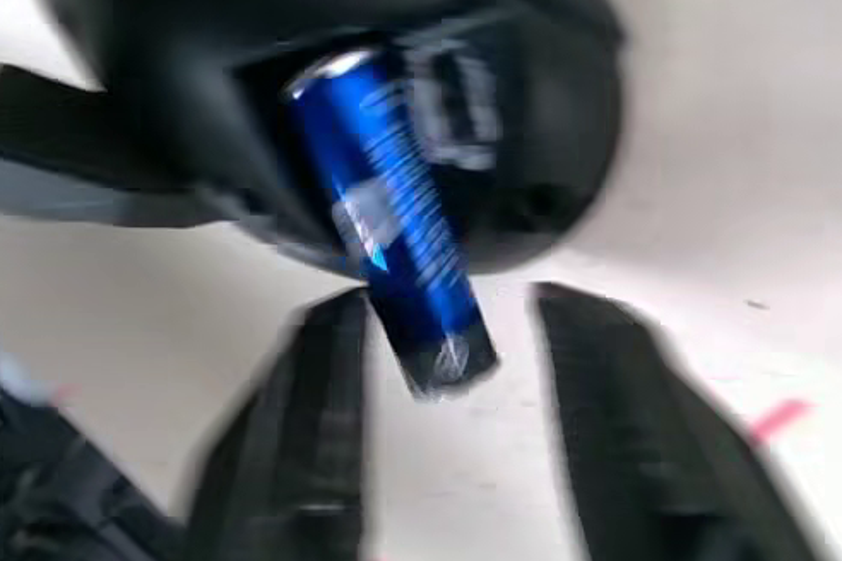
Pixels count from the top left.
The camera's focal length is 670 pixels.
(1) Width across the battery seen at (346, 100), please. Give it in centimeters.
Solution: about 1.4 cm
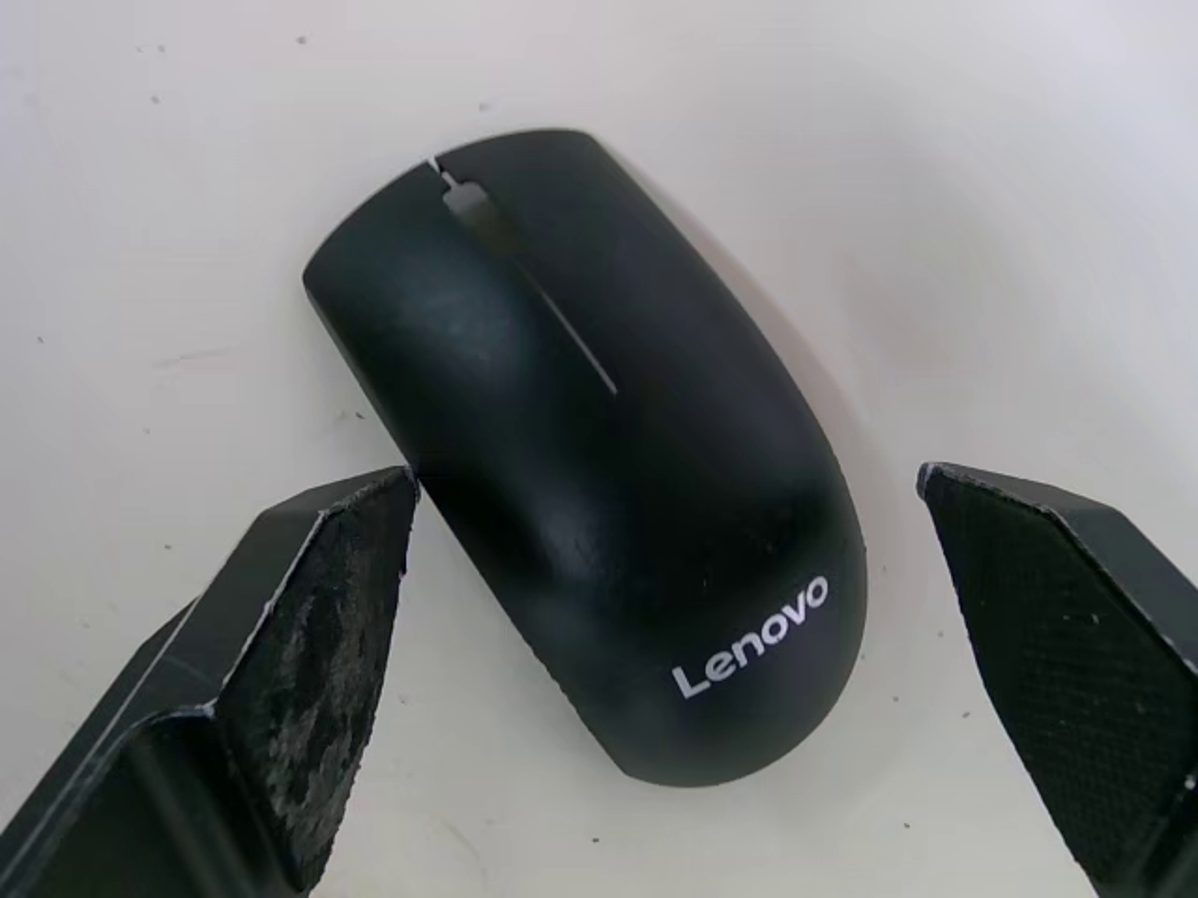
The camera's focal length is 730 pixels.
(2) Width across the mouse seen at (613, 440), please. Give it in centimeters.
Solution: about 5.4 cm
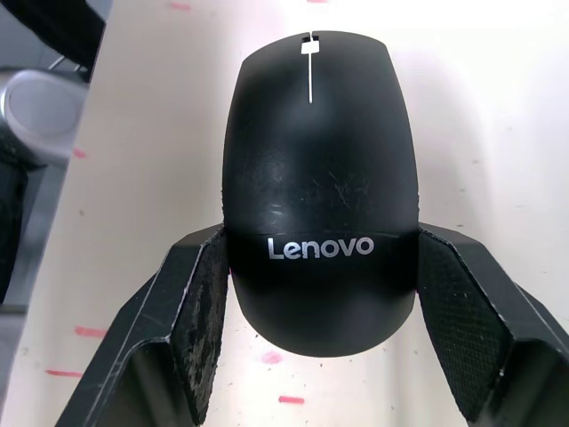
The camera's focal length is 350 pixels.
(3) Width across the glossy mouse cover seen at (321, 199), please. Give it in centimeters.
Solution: about 5.6 cm
